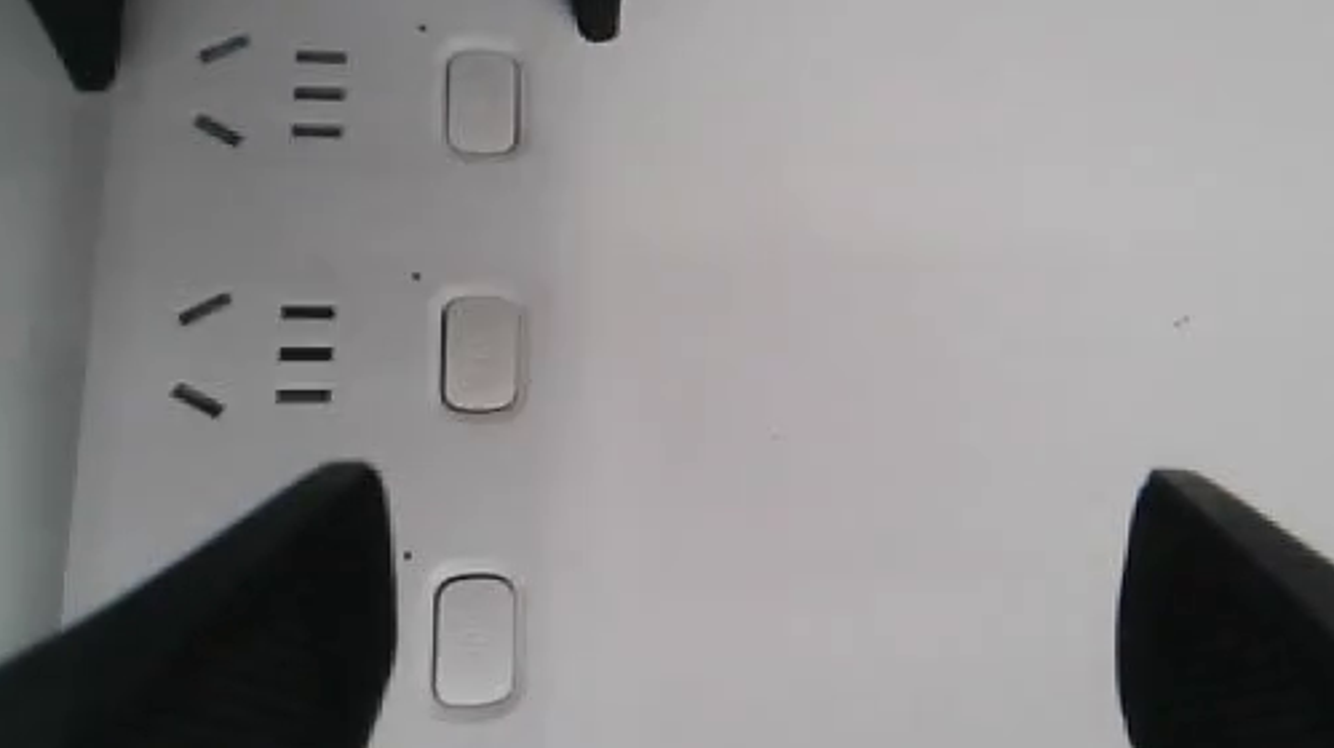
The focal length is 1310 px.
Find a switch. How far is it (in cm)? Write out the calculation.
Pixel: (474, 607)
Edges: (475, 575), (475, 706)
Size in pixels = 706 - 575 = 131 px
Real size ≈ 1.9 cm
Depth = focal length × real size / size in pixels = 1310 × 1.9 / 131 = 19.0 cm
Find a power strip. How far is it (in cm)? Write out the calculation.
Pixel: (327, 268)
Edges: (85, 431), (539, 443)
Size in pixels = √((539 - 85)² + (443 - 431)²) = 454 px
Real size ≈ 6.5 cm
Depth = focal length × real size / size in pixels = 1310 × 6.5 / 454 = 18.8 cm
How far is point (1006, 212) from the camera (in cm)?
25.8
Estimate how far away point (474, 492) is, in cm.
20.0
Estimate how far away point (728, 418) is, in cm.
23.5
